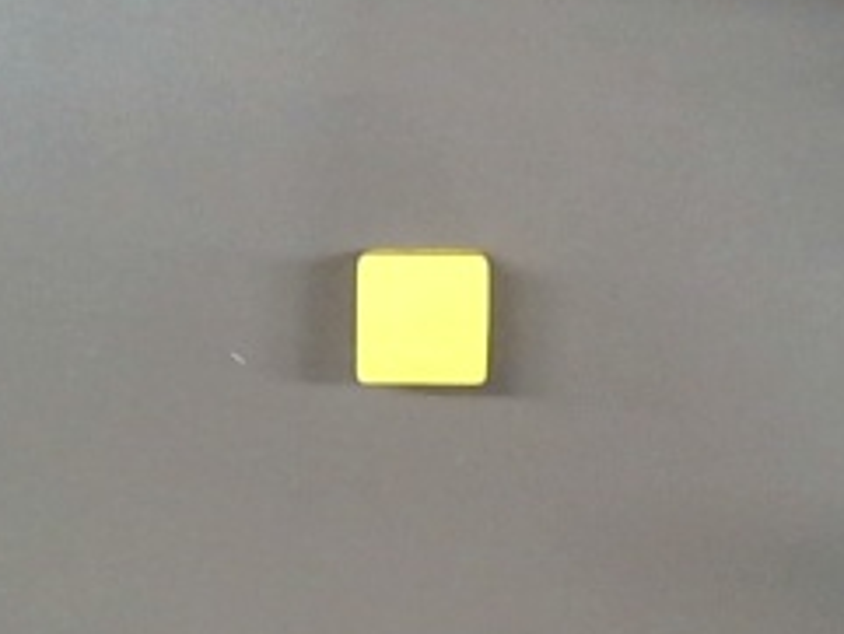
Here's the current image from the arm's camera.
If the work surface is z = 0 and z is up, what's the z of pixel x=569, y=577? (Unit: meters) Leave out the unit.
0.000
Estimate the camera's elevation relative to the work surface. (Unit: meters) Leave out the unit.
0.564
